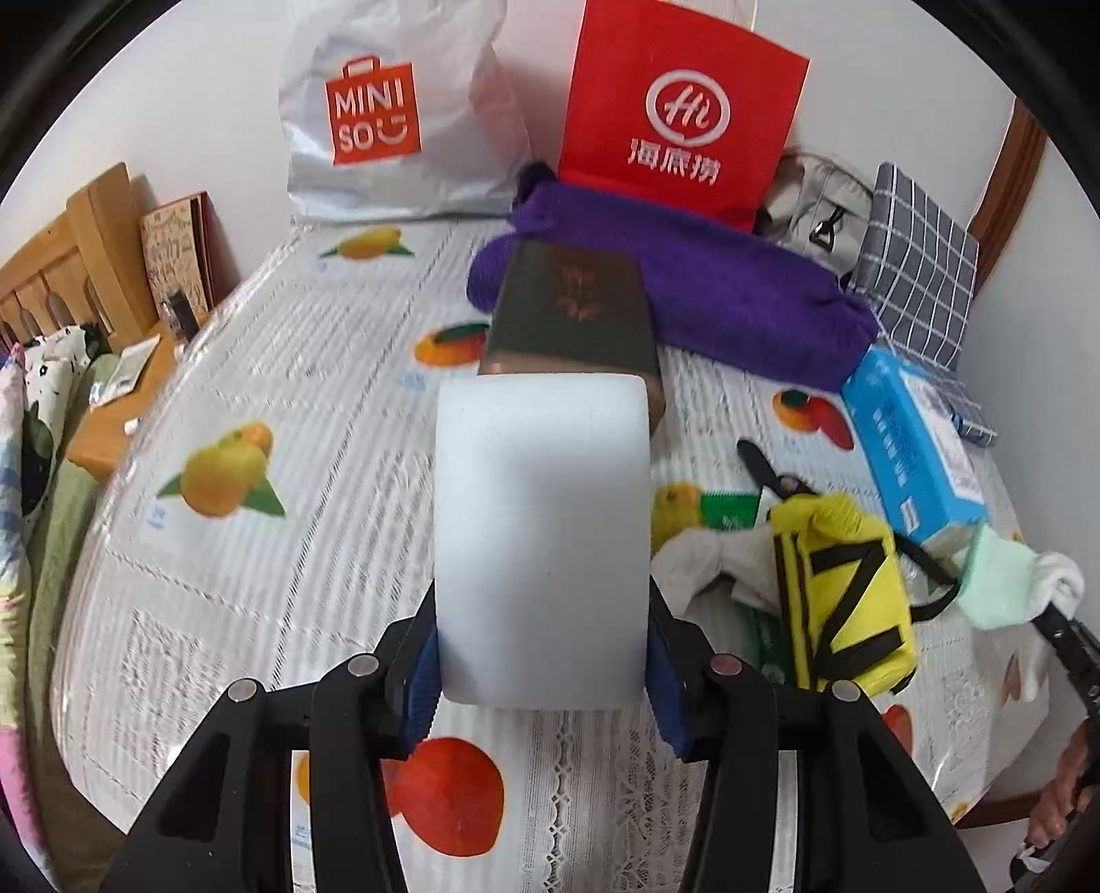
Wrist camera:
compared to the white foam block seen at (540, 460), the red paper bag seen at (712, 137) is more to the right in this shot.
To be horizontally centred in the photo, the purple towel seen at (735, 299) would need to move left.
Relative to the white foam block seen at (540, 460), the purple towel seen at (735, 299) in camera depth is farther.
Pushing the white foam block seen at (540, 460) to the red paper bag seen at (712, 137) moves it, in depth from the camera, farther
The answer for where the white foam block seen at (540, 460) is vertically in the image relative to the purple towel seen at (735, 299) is down.
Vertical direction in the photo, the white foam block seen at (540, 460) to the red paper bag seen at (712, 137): up.
